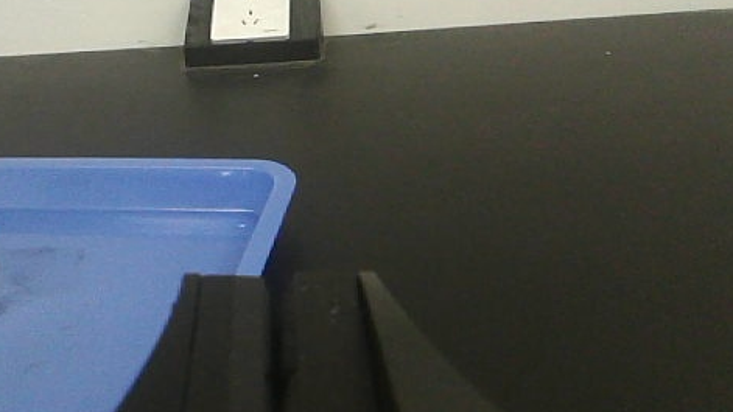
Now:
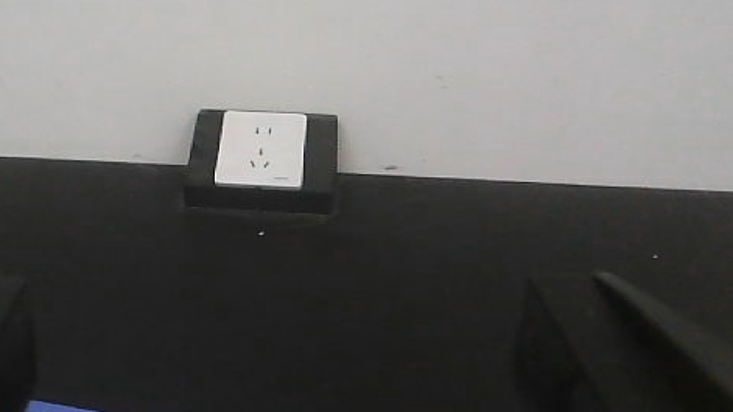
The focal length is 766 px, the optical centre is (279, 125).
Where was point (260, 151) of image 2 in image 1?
[250, 12]
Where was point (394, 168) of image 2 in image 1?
[374, 26]
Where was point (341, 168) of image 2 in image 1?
[326, 29]
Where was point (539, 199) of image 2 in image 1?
[506, 33]
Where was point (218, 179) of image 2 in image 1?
[214, 37]
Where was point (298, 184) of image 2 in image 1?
[285, 33]
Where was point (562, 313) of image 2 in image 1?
on the gripper
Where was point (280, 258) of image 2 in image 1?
[273, 87]
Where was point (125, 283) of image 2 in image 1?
[136, 111]
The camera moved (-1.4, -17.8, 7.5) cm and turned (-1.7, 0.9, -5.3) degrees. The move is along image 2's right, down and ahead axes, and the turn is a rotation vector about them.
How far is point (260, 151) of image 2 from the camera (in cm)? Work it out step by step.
In image 1: (250, 12)
Lens distortion: small
Without the rotation = (250, 12) rotated by (1.7, -0.9, 5.3) degrees = (249, -14)
Parallax in y = -14 − 151 = -165 px
Pixels from centre = -14 − 125 = -139 px
Depth = (focal length × move down − pixels from centre × move ahead) / parallax = (766 × (-17.8) − (-139) × 7.5) / (-165) = (-13634.8 − (-1042.5)) / (-165) = -12592.3 / (-165) = 76.3 cm
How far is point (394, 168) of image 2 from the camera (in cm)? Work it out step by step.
In image 1: (374, 26)
Lens distortion: small
Without the rotation = (374, 26) rotated by (1.7, -0.9, 5.3) degrees = (372, 12)
Parallax in y = 12 − 168 = -156 px
Pixels from centre = 12 − 125 = -113 px
Depth = (focal length × move down − pixels from centre × move ahead) / parallax = (766 × (-17.8) − (-113) × 7.5) / (-156) = (-13634.8 − (-847.5)) / (-156) = -12787.3 / (-156) = 82.0 cm
